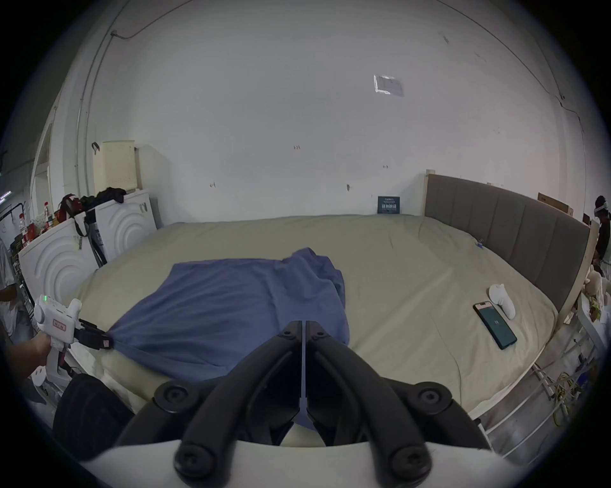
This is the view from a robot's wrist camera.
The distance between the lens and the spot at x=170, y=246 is 31.0 inches.
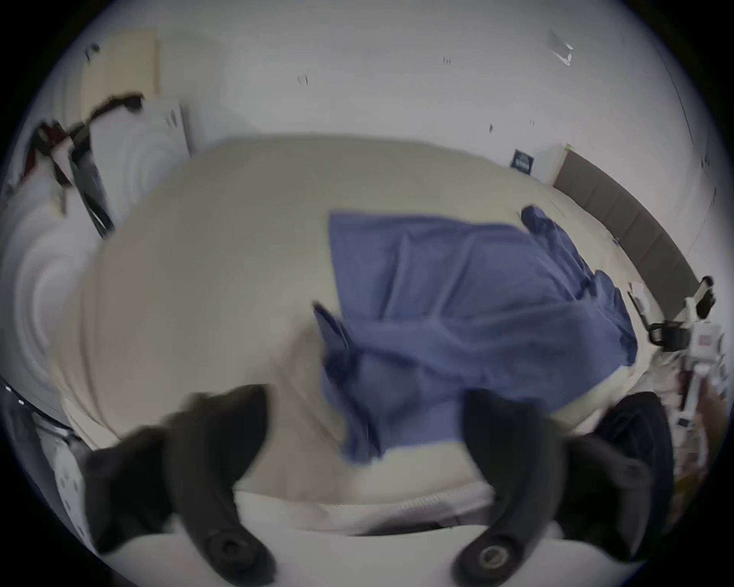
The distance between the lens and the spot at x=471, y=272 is 11.2 inches.
